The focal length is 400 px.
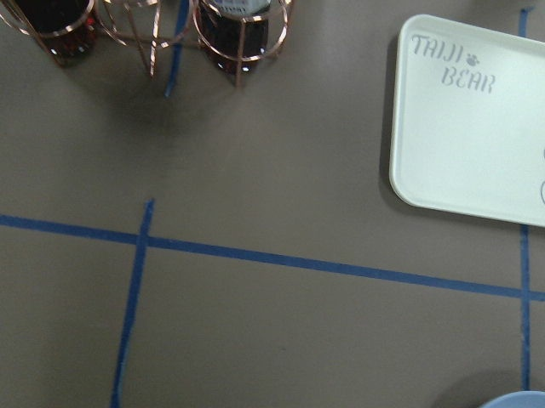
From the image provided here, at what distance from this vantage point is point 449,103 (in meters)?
0.45

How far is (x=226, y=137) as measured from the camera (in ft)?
1.34

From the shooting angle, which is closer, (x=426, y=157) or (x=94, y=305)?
(x=94, y=305)

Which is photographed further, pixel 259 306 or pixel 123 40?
pixel 123 40

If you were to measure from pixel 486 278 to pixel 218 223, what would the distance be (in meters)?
0.29

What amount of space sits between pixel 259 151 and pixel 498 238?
275 millimetres

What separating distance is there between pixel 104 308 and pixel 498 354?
1.299ft

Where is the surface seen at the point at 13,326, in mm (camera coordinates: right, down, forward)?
(-234, 109, 355)

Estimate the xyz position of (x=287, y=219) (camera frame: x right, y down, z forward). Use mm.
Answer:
(15, 14, 403)

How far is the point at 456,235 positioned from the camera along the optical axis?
16.68 inches

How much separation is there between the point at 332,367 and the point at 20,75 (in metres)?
0.42

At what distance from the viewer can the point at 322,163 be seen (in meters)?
0.42

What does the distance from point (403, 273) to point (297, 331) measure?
12.5 cm

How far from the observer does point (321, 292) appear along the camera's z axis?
15.54 inches

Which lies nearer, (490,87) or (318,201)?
(318,201)

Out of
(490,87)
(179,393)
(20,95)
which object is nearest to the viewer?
(179,393)

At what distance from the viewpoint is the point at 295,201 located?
407 millimetres

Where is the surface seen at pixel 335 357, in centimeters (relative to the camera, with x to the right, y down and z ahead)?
(6.1, 14.8, 38.6)

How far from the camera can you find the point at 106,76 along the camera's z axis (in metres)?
0.40

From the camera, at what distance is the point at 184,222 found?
0.39 meters

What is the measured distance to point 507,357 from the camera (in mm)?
408

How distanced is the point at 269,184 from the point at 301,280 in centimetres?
10.2

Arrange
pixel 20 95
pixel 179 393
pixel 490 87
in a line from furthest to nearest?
pixel 490 87 > pixel 20 95 > pixel 179 393
